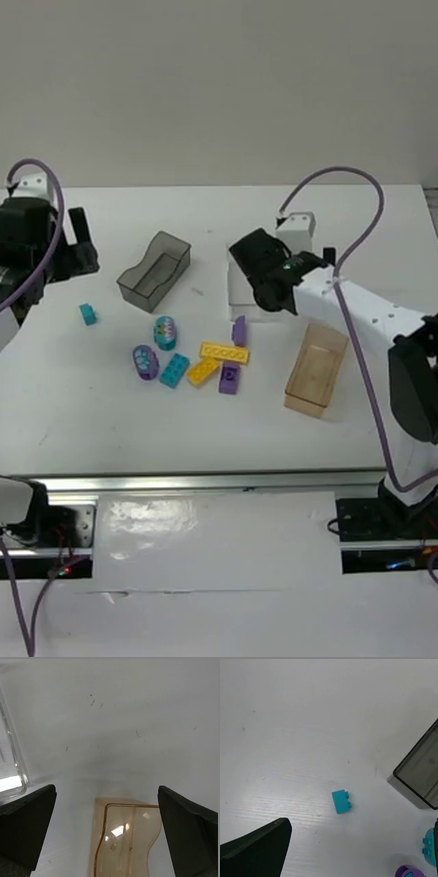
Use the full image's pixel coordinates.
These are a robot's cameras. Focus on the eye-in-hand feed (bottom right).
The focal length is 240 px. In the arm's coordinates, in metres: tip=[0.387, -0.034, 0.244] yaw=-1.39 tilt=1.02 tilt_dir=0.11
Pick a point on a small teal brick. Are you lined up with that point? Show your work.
Small teal brick: pixel (341, 801)
Spot straight below the gripper: (342, 828)
Error right in the image ~ -0.002 m
Error up in the image ~ 0.039 m
Image right, in the arm's axes = (cos(yaw), sin(yaw)) = (cos(-1.39), sin(-1.39)) = (0.180, -0.984)
Image up, in the arm's axes = (-sin(yaw), cos(yaw)) = (0.984, 0.180)
Move = error right * image right + error up * image up = -0.002 * (0.180, -0.984) + 0.039 * (0.984, 0.180) = (0.038, 0.009) m
New position = tip + move = (0.387, -0.034) + (0.038, 0.009) = (0.425, -0.025) m
Distance to move = sqrt(0.038**2 + 0.009**2) = 0.039 m
Lined up (within 0.02 m)? 0.039 >= 0.02, so no
